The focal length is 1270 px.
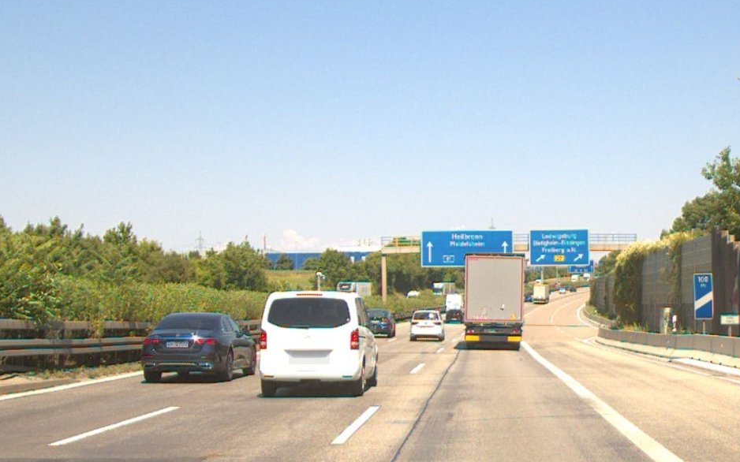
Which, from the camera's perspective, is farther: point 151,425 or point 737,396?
point 737,396

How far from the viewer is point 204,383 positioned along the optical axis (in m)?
27.2

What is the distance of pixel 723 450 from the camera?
1413 centimetres

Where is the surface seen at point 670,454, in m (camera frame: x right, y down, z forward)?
(3.31, 2.36, 13.77)

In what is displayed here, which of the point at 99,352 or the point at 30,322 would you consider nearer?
the point at 30,322

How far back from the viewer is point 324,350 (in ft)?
71.2

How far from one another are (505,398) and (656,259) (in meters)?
41.2

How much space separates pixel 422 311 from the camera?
67581mm

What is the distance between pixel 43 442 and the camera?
15850mm

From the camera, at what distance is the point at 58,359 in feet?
102

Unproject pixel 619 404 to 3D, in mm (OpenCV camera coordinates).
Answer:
(4221, 2811, 21212)

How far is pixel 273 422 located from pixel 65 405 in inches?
220

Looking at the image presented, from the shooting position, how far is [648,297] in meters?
65.7

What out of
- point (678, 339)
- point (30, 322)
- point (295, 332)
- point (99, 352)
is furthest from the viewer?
point (678, 339)

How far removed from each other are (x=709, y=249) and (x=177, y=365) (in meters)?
27.7

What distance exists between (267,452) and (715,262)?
34.6 metres

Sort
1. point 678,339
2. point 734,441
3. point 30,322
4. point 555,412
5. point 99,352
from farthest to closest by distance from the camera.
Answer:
point 678,339 → point 99,352 → point 30,322 → point 555,412 → point 734,441

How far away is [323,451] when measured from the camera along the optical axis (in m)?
14.3

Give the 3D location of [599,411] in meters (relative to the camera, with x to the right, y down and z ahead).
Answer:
(3.58, 2.71, 19.67)

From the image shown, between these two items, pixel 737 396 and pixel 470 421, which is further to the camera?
pixel 737 396

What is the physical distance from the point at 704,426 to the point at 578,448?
358cm

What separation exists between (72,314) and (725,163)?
82.1ft

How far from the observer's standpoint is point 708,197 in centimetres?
4684
